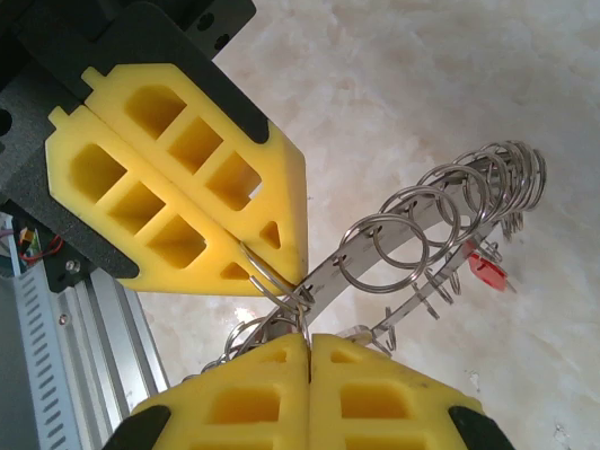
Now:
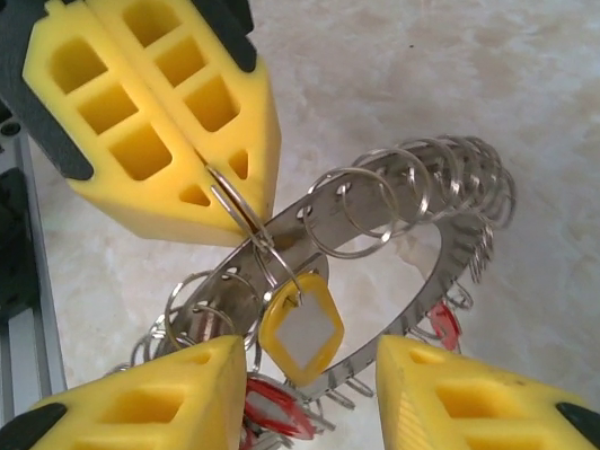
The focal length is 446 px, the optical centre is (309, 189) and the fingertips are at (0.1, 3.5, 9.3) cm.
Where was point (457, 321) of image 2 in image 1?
[499, 267]
